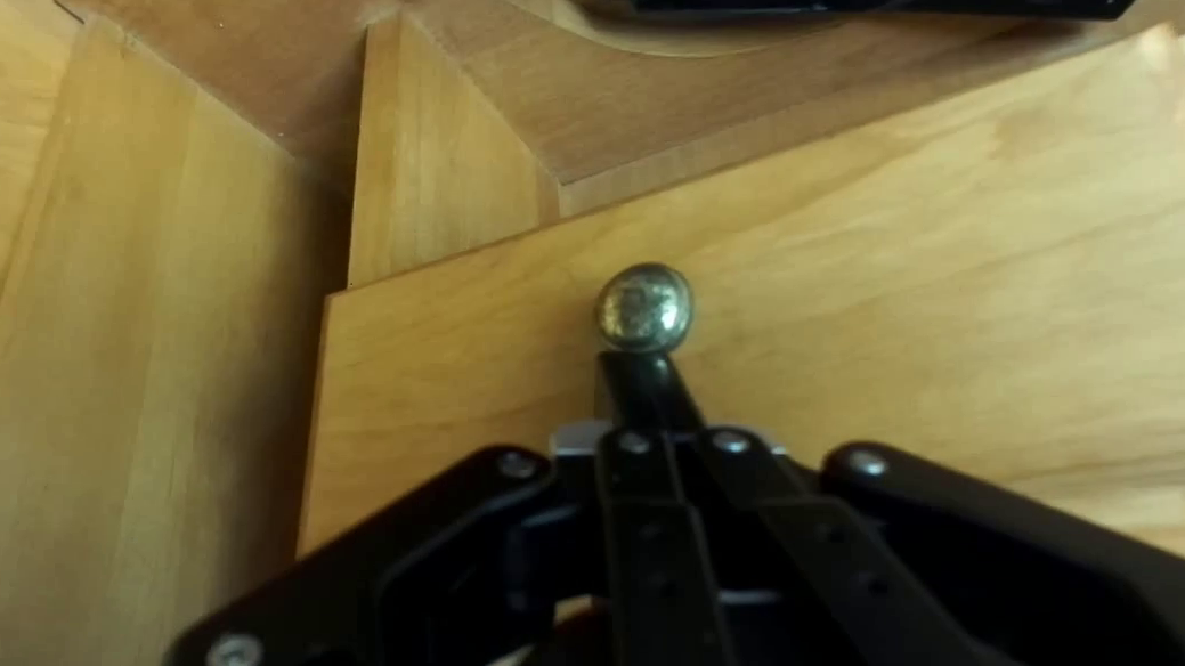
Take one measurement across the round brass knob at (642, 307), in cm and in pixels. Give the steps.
Physical size ≈ 2.0 cm
Opposite edges: (598, 307), (692, 307)
Size in pixels = 692 − 598 = 94 px
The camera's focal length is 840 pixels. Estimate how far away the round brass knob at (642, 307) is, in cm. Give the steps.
Distance = focal length × physical size ÷ size in pixels = 840 × 2.0 ÷ 94 = 17.9 cm
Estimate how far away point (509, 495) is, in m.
0.113
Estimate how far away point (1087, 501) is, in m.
0.144
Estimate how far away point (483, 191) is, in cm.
35.4
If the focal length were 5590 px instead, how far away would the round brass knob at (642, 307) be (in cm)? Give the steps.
Distance = focal length × physical size ÷ size in pixels = 5590 × 2.0 ÷ 94 = 118.9 cm
